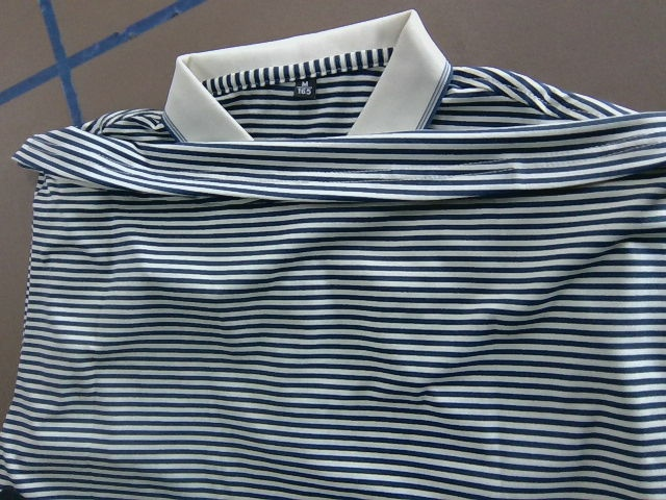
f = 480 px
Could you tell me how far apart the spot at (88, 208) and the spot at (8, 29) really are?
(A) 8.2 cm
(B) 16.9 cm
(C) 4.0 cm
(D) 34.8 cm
B
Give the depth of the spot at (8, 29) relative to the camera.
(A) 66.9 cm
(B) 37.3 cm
B
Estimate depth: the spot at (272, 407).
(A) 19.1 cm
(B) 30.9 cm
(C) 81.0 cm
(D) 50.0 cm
B
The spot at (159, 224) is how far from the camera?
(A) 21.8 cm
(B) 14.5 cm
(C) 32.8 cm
C
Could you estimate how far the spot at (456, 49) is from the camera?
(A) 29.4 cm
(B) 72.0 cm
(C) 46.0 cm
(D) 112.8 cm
A
